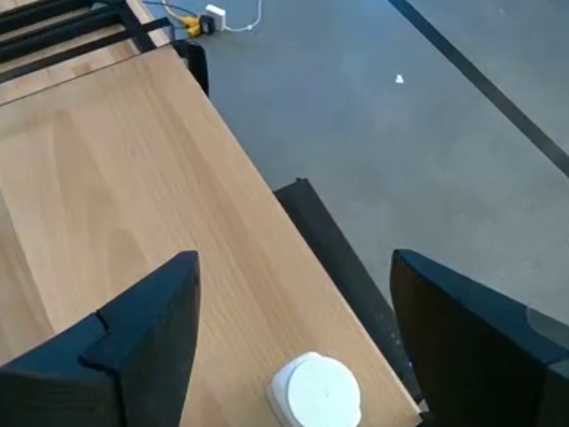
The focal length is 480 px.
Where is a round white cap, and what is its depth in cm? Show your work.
Pixel: (322, 383)
Opposite edges: (287, 396), (359, 396)
Size in the image = 359 - 287 = 72 px
Real size ≈ 3.8 cm
Depth = focal length · real size / size in the image = 480 · 3.8 / 72 = 25.3 cm
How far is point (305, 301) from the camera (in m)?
0.364
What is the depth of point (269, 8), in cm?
197.9
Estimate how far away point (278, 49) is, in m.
1.863
